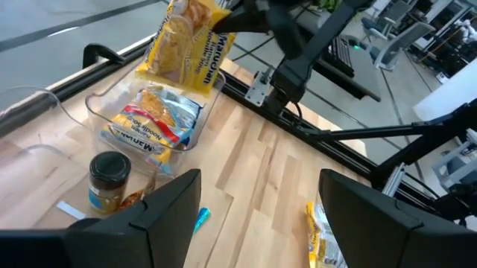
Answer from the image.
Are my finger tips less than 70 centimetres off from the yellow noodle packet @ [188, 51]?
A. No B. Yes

B

